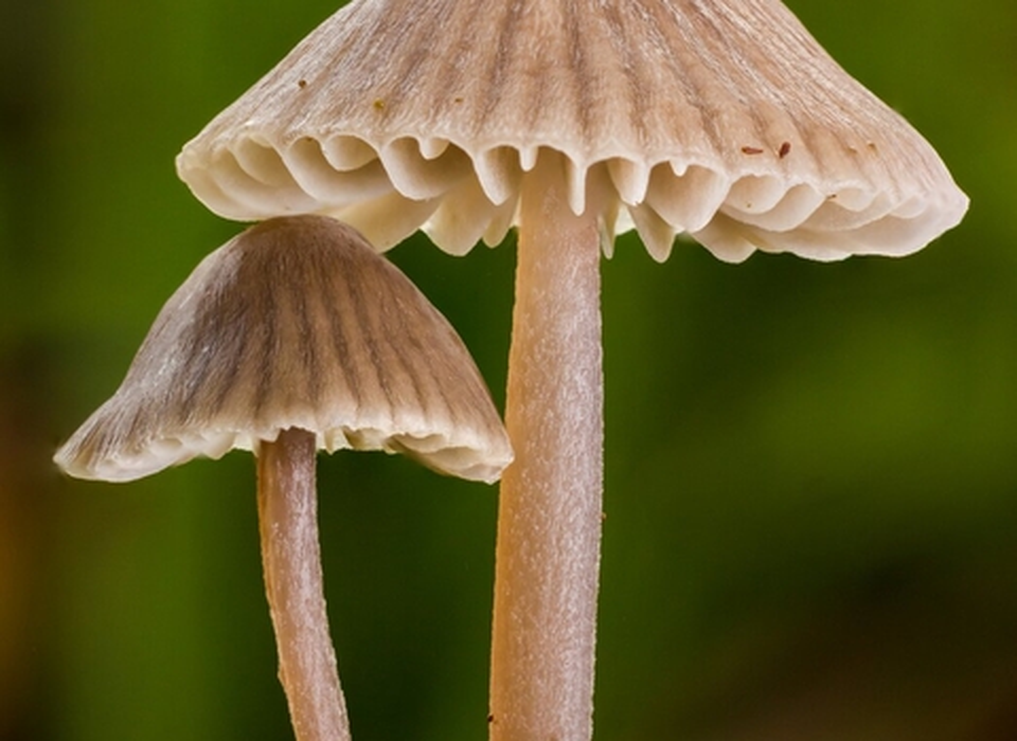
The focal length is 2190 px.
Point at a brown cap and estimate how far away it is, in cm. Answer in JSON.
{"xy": [293, 365], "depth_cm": 7.0}
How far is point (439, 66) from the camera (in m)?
0.069
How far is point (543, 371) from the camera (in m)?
0.079
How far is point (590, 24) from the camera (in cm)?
7.0
